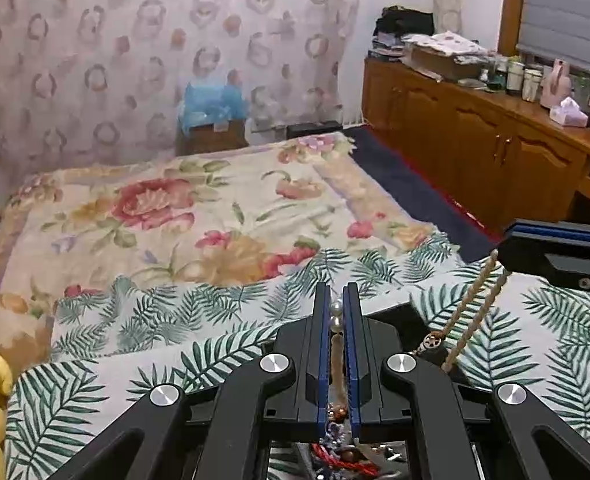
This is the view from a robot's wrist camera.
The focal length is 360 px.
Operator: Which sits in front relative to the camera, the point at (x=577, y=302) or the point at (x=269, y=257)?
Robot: the point at (x=577, y=302)
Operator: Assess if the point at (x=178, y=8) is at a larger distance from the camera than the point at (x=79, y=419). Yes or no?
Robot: yes
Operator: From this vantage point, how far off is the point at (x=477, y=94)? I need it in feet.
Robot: 4.4 ft
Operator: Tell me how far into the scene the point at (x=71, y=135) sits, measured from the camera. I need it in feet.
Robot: 5.3 ft
